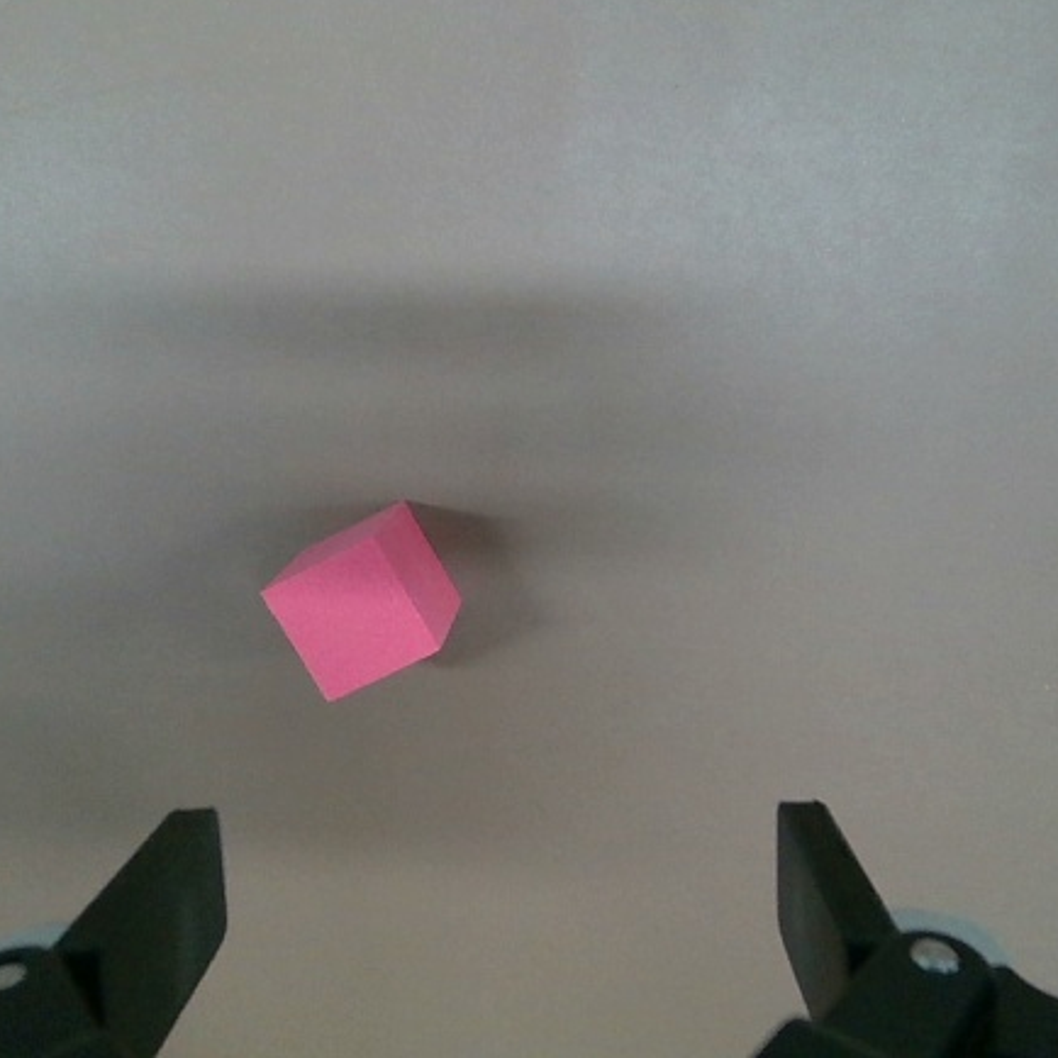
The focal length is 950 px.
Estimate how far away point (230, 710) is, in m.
0.50
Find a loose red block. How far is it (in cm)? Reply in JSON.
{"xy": [364, 596], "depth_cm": 41.4}
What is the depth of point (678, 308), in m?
0.43
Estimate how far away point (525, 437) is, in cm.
45.3
